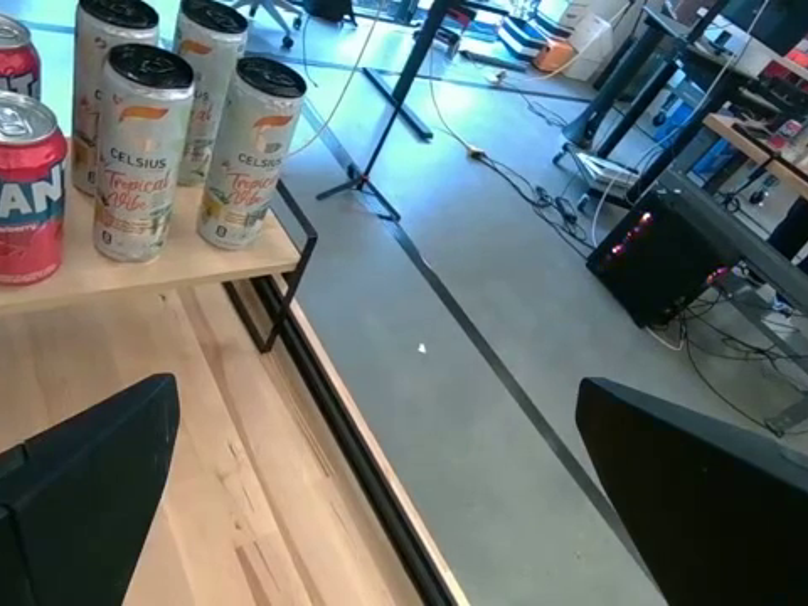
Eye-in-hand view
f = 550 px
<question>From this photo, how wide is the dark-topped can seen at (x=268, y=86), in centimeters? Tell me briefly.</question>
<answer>The dark-topped can seen at (x=268, y=86) has a width of 5.0 cm.</answer>
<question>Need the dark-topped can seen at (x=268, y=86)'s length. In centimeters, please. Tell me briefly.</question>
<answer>The longest side of the dark-topped can seen at (x=268, y=86) is approximately 15.9 cm.</answer>
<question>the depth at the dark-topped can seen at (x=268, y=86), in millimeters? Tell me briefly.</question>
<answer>Along the camera's viewing axis, the dark-topped can seen at (x=268, y=86) is 398 mm out.</answer>
